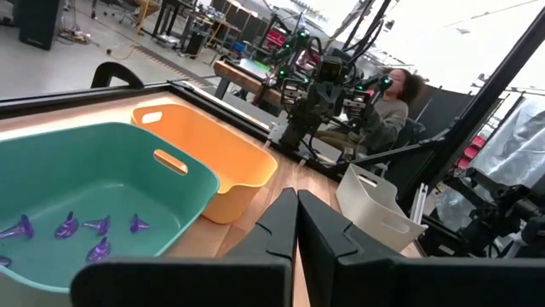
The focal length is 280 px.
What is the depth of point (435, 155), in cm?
71.1
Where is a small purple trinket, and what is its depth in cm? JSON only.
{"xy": [66, 228], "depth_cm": 25.5}
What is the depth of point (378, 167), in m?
0.797
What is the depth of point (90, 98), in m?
0.482
